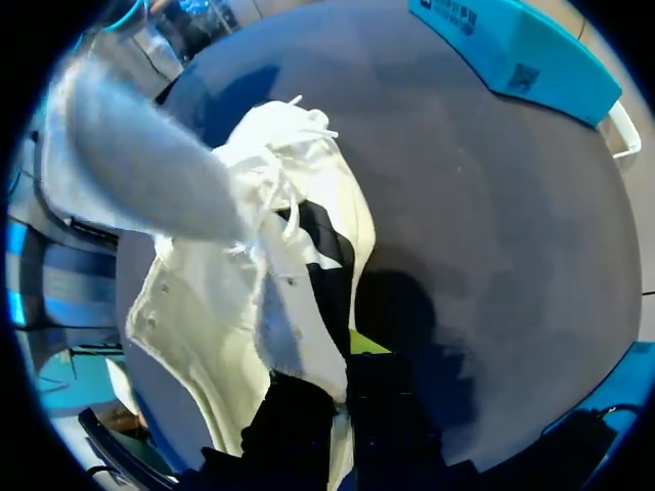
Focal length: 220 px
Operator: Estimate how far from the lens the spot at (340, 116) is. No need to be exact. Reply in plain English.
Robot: In camera coordinates, the spot at (340, 116) has a depth of 187 millimeters.
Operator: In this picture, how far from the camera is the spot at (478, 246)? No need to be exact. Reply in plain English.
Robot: The estimated depth of the spot at (478, 246) from the camera is 146 millimeters.
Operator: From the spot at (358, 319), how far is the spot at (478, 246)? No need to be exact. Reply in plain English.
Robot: Going straight from the spot at (358, 319) to the spot at (478, 246) covers 110 millimeters.
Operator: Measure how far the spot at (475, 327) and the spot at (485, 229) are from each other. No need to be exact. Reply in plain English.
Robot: The direct distance between the spot at (475, 327) and the spot at (485, 229) works out to 79 millimeters.
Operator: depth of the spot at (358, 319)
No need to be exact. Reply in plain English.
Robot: Measured from the camera, the spot at (358, 319) is 154 millimeters away.
